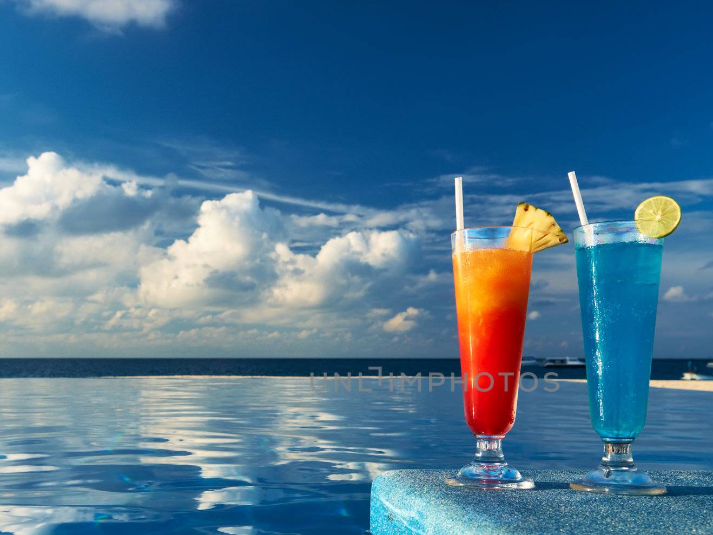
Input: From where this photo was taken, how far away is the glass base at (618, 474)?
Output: In this image, the depth of the glass base at (618, 474) is roughly 724mm.
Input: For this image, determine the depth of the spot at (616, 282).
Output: The distance from the camera to the spot at (616, 282) is 701mm.
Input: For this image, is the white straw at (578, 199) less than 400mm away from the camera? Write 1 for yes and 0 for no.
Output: 0
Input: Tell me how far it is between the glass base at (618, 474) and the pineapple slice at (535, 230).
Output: Measured point to point, the glass base at (618, 474) and the pineapple slice at (535, 230) are 200mm apart.
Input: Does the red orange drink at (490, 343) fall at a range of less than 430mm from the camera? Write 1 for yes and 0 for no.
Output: 0
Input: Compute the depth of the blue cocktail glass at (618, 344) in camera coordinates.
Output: The blue cocktail glass at (618, 344) appears at a camera distance of 702mm.
